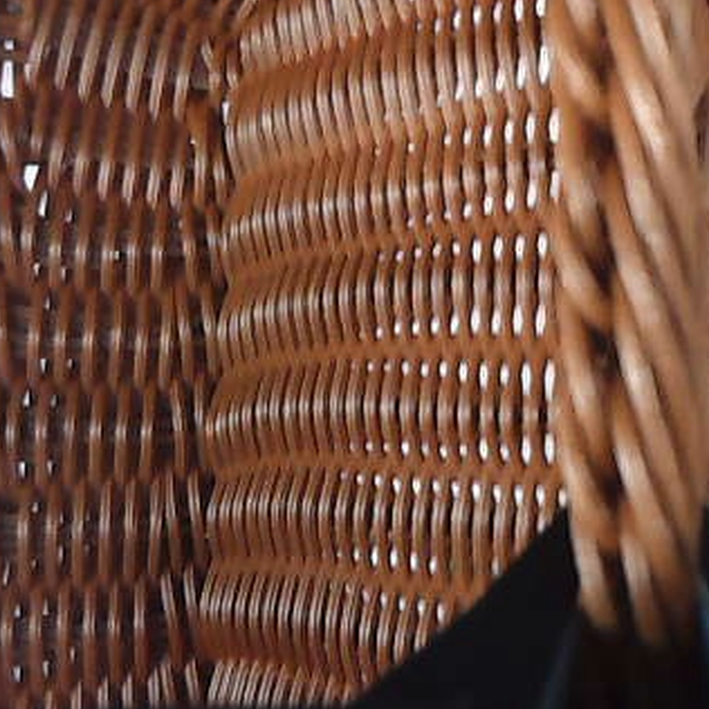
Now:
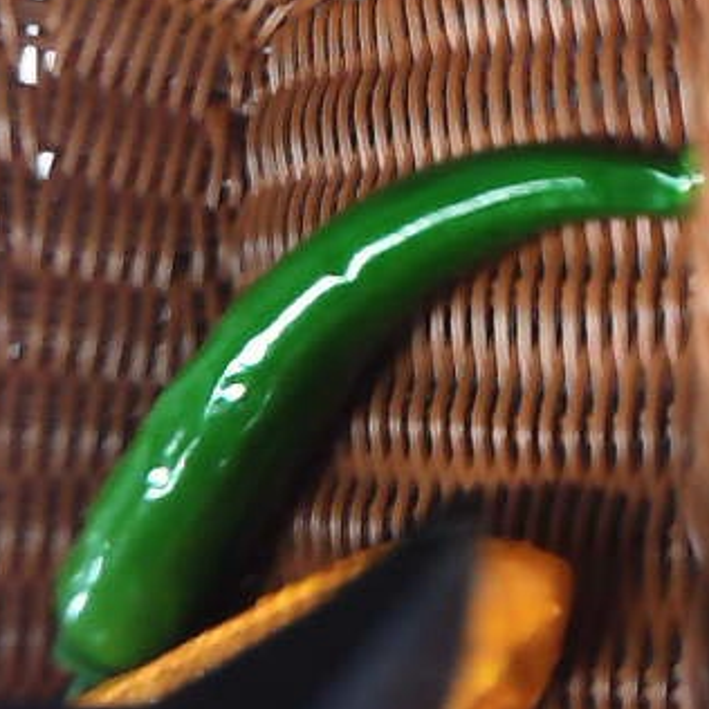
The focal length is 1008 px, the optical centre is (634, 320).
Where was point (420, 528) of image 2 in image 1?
on the gripper
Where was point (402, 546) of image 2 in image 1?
on the gripper
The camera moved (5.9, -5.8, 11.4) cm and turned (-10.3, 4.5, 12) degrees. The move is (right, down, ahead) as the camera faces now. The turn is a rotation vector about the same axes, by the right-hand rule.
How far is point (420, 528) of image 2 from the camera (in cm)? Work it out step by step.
Same point in image 1: it moves with the camera, so can't triangulate
Estimated depth ~ 11.4 cm
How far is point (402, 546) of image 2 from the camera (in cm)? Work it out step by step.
Same point in image 1: it moves with the camera, so can't triangulate
Estimated depth ~ 11.0 cm
